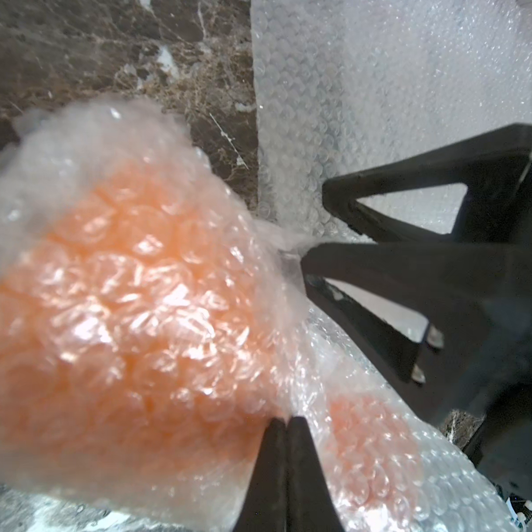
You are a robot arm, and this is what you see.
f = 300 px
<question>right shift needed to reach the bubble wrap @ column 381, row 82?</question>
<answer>Yep.</answer>
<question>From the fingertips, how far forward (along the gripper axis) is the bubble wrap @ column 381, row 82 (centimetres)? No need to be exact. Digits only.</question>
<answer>21</answer>
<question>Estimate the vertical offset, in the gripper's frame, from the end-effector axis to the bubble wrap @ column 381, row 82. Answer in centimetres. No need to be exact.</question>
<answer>up by 10</answer>
